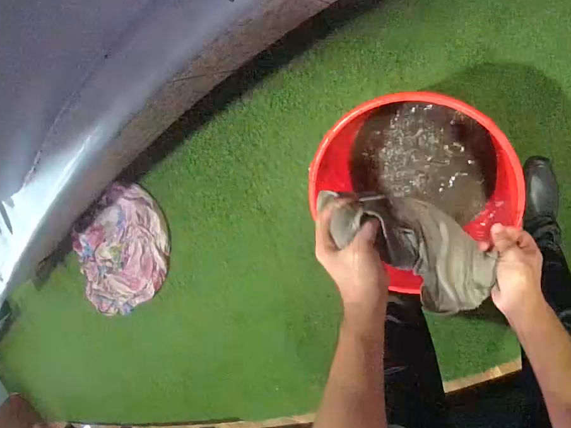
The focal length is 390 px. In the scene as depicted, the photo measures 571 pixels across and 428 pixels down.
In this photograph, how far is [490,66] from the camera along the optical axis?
730 millimetres

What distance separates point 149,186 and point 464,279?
1026 millimetres

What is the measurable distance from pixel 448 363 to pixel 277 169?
31.39 inches

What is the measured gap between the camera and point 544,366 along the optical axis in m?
0.342

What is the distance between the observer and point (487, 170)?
26.18 inches

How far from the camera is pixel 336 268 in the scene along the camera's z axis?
1.401 ft

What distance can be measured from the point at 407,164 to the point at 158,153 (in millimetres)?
779

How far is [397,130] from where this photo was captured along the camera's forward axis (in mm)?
710

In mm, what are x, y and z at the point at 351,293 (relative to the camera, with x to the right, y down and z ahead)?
(69, 86, 413)

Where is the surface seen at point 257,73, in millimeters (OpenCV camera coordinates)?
(-86, -351, 950)

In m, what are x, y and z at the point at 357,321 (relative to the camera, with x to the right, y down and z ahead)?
(0.073, 0.115, 0.401)

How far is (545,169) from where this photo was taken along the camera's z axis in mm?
758

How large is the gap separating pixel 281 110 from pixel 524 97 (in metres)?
0.594

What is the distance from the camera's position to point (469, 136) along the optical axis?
0.659 m

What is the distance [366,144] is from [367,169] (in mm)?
50

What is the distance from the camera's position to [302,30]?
85.0cm

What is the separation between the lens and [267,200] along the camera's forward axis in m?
1.082
